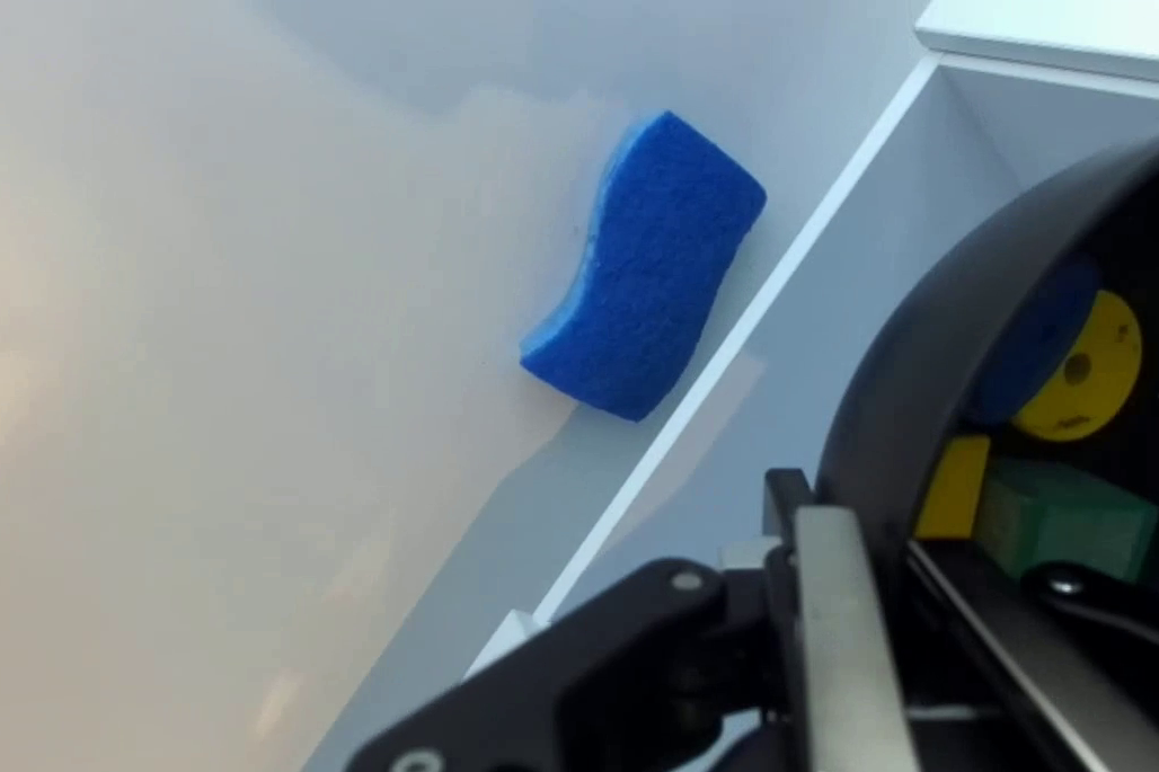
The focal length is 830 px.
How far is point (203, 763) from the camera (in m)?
0.34
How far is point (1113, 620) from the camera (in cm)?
11.2
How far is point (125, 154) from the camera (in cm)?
23.7
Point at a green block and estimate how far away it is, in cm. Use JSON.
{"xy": [1058, 516], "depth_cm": 16.6}
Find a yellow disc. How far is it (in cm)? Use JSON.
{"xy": [1078, 401], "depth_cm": 18.4}
